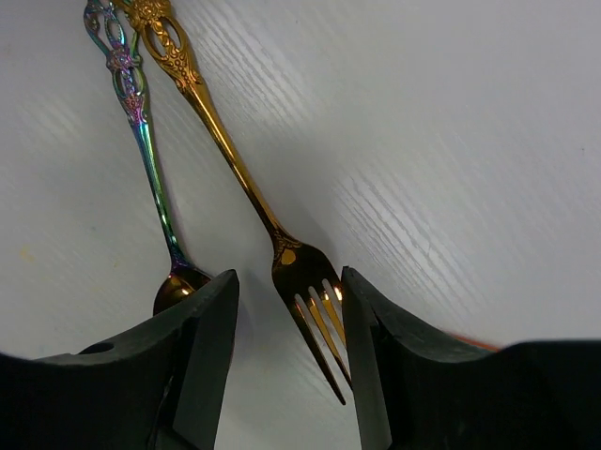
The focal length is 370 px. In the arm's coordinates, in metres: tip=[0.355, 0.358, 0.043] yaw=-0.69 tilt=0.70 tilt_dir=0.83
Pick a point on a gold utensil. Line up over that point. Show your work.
Gold utensil: at (301, 267)
Where the gripper would land: (289, 269)
Gap right in the picture ≈ 0.005 m
Gap up in the picture ≈ 0.000 m
Picture right, in the arm's axes = (cos(yaw), sin(yaw)) = (cos(-0.69), sin(-0.69)) = (0.771, -0.637)
Picture up, in the arm's axes = (-sin(yaw), cos(yaw)) = (0.637, 0.771)
Move = gap right · picture right + gap up · picture up = 0.005 · (0.771, -0.637) + 0.000 · (0.637, 0.771) = (0.004, -0.003) m
Target = tip + move = (0.355, 0.358) + (0.004, -0.003) = (0.359, 0.355) m
Distance to move = √(0.004² + (-0.003)²) = 0.005 m
Lined up already (within 0.02 m)? 0.005 < 0.02, so yes
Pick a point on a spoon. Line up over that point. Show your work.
Spoon: at (186, 278)
Where the gripper would land: (289, 269)
Gap right in the picture ≈ -0.044 m
Gap up in the picture ≈ -0.004 m
Picture right, in the arm's axes = (cos(yaw), sin(yaw)) = (cos(-0.69), sin(-0.69)) = (0.771, -0.637)
Picture up, in the arm's axes = (-sin(yaw), cos(yaw)) = (0.637, 0.771)
Move = gap right · picture right + gap up · picture up = -0.044 · (0.771, -0.637) + (-0.004) · (0.637, 0.771) = (-0.036, 0.025) m
Target = tip + move = (0.355, 0.358) + (-0.036, 0.025) = (0.319, 0.383) m
Distance to move = √((-0.036)² + 0.025²) = 0.044 m
Lined up already (within 0.02 m)? 0.044 ≥ 0.02, so no
